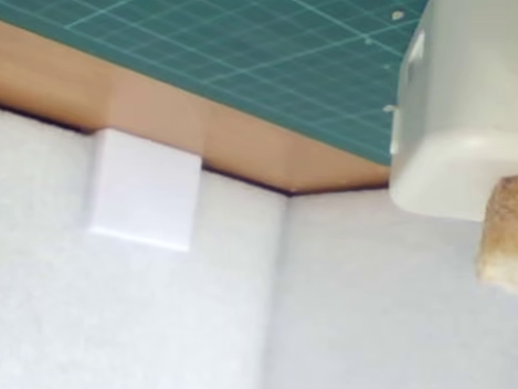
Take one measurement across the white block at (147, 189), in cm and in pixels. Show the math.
Real span ~ 7.3 cm
Endpoints: (91, 180), (197, 198)
Apparent span = sqrt((197 - 91)**2 + (198 - 180)**2) = 108 px
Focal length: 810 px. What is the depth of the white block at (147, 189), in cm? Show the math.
Distance = focal length * real span / apparent span = 810 * 7.3 / 108 = 54.8 cm
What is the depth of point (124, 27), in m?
0.335
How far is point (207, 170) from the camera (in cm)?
57.2
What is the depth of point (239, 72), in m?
0.370
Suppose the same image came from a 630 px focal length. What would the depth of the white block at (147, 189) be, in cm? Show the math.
Distance = focal length * real span / apparent span = 630 * 7.3 / 108 = 42.6 cm
